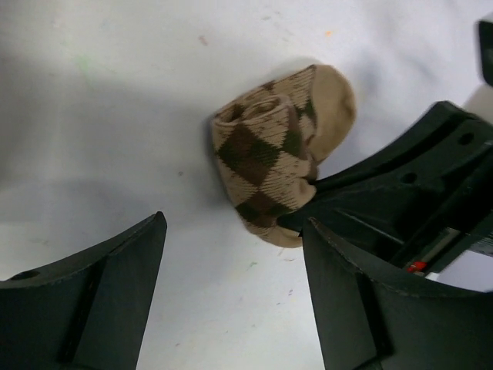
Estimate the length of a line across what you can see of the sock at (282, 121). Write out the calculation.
True size: about 10.2 cm
Endpoints: (241, 217), (305, 68)
Size in the image = sqrt((305 - 241)^2 + (217 - 68)^2) = 162 px
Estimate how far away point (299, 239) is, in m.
0.202
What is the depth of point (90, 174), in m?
0.149
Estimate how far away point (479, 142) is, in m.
0.148
